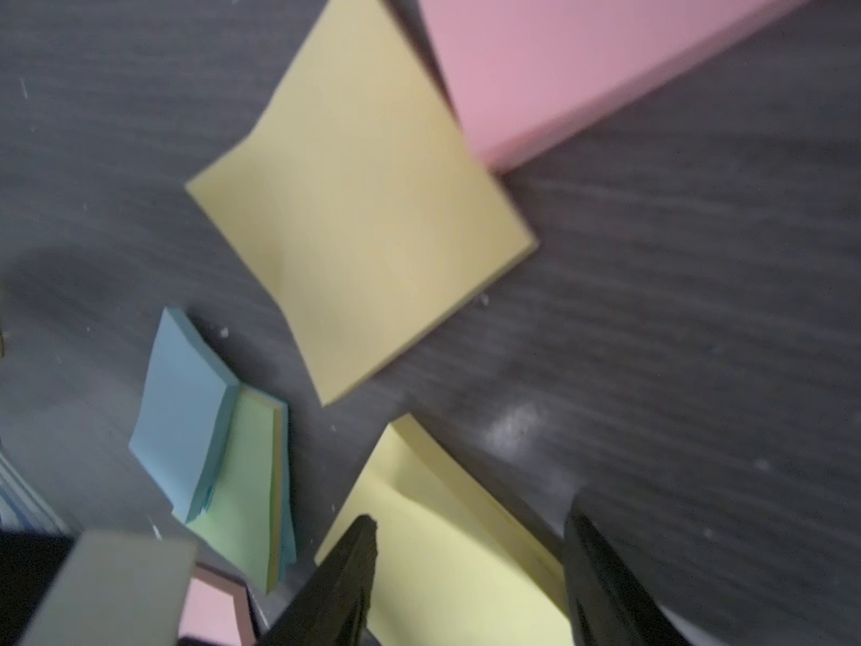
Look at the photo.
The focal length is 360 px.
Image-space vertical direction of the pink page at (544,63) relative to the curled yellow page at (353,203): up or down? Answer: Up.
In this wrist-camera shot, is the curled yellow page at (353,203) to the right or the left of the pink page at (544,63)? Answer: Left.
Would getting the curled yellow page at (353,203) to the pink page at (544,63) involve moving it closer to the camera or farther from the camera? Answer: Closer.
